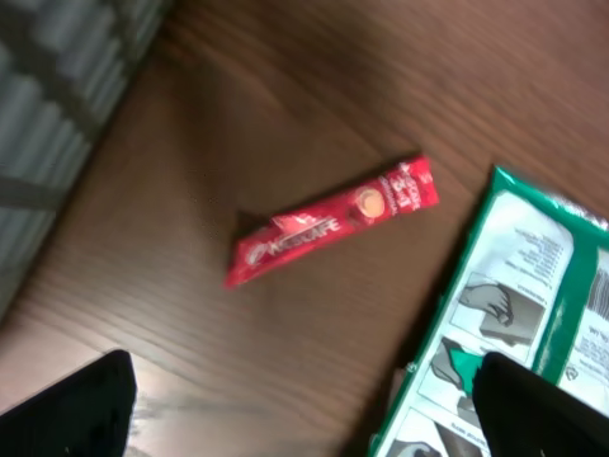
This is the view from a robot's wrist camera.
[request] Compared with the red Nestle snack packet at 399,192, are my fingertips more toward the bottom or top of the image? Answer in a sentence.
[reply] The fingertips are closer to the bottom edge than the red Nestle snack packet at 399,192.
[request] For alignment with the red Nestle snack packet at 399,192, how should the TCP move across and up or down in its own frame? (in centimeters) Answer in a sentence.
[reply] Move 6.4 centimetres to the right and 2.5 centimetres down.
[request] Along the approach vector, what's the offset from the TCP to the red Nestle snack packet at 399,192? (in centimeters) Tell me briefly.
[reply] Roughly 18.2 centimetres.
